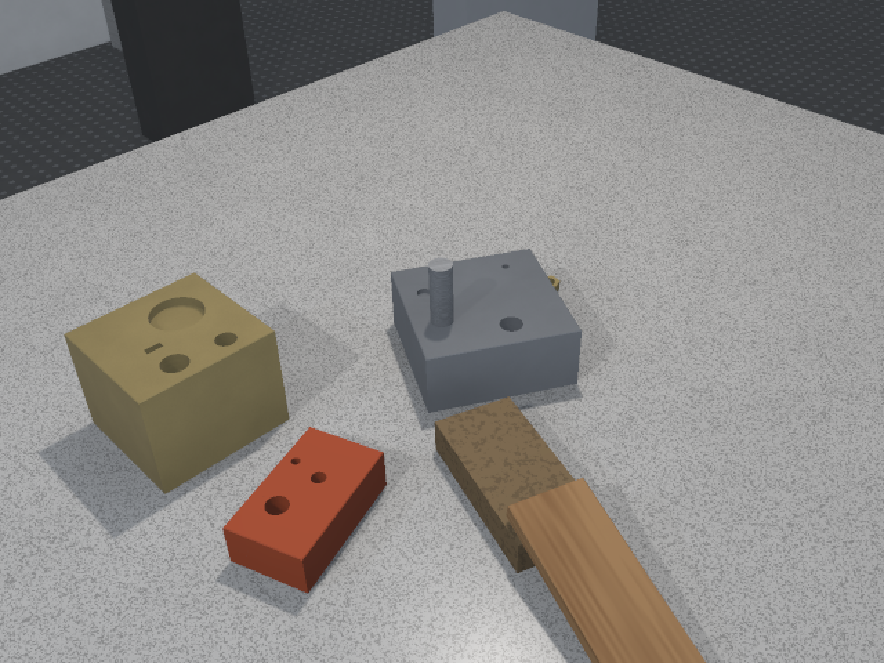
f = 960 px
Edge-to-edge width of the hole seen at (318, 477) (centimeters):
0.8 centimeters
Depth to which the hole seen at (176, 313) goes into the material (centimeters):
0.5 centimeters
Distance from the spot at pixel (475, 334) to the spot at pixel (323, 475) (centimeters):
12.3 centimeters
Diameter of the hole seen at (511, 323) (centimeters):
1.4 centimeters
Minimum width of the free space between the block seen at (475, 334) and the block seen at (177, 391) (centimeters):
7.8 centimeters
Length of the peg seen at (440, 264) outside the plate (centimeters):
3.9 centimeters
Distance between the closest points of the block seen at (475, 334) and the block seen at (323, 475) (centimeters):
6.0 centimeters
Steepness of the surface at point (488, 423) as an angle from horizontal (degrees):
0°
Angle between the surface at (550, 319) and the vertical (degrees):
90°
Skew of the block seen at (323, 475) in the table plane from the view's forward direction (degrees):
27°
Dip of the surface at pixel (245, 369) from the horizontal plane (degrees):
90°
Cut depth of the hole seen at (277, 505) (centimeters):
1.2 centimeters
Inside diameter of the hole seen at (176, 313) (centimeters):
3.1 centimeters
